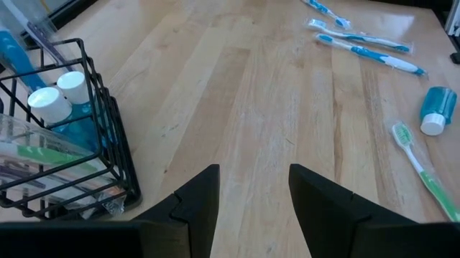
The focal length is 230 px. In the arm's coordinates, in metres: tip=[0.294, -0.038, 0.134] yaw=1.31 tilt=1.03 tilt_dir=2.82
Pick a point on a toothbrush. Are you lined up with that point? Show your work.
Toothbrush: at (360, 50)
Going straight down, the gripper lands at: (230, 244)
Error right in the picture ≈ 0.227 m
Error up in the picture ≈ 0.312 m
Picture right, in the arm's axes = (cos(yaw), sin(yaw)) = (cos(1.31), sin(1.31)) = (0.258, 0.966)
Picture up, in the arm's axes = (-sin(yaw), cos(yaw)) = (-0.966, 0.258)
Move = error right × picture right + error up × picture up = 0.227 × (0.258, 0.966) + 0.312 × (-0.966, 0.258) = (-0.243, 0.300) m
New position = tip + move = (0.294, -0.038) + (-0.243, 0.300) = (0.051, 0.262) m
Distance to move = √((-0.243)² + 0.300²) = 0.386 m
Lined up (within 0.02 m)? 0.386 ≥ 0.02, so no
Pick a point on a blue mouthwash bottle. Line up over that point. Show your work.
Blue mouthwash bottle: at (438, 107)
Going straight down, the gripper lands at: (230, 244)
Error right in the picture ≈ 0.279 m
Error up in the picture ≈ 0.167 m
Picture right, in the arm's axes = (cos(yaw), sin(yaw)) = (cos(1.31), sin(1.31)) = (0.258, 0.966)
Picture up, in the arm's axes = (-sin(yaw), cos(yaw)) = (-0.966, 0.258)
Move = error right × picture right + error up × picture up = 0.279 × (0.258, 0.966) + 0.167 × (-0.966, 0.258) = (-0.089, 0.313) m
New position = tip + move = (0.294, -0.038) + (-0.089, 0.313) = (0.205, 0.275) m
Distance to move = √((-0.089)² + 0.313²) = 0.325 m
Already lined up (within 0.02 m)? 0.325 ≥ 0.02, so no
